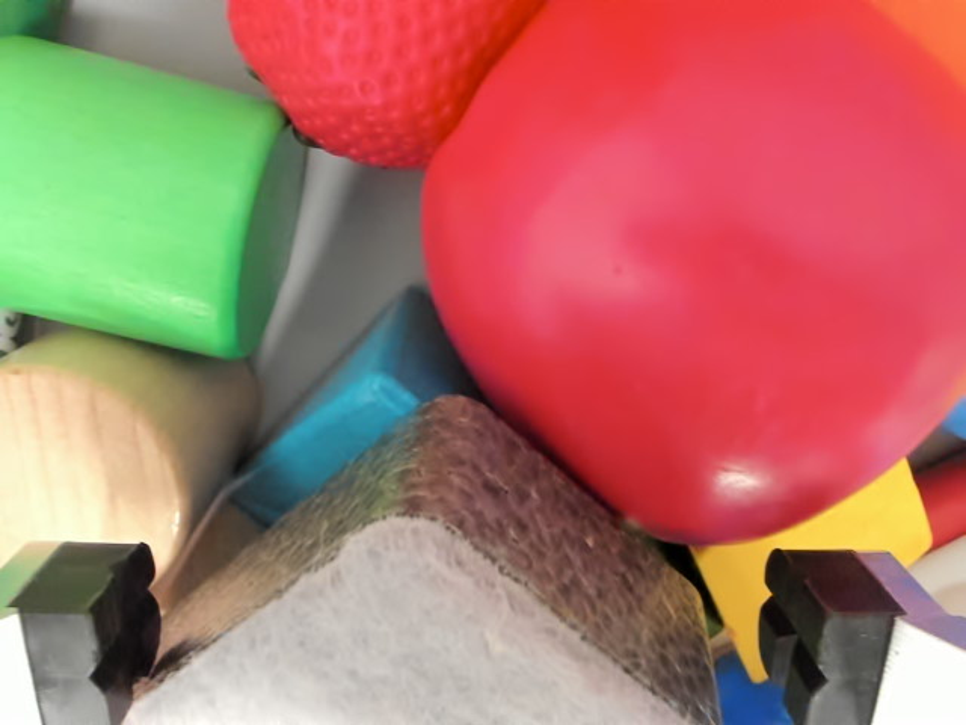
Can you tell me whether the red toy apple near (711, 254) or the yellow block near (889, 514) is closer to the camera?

The red toy apple

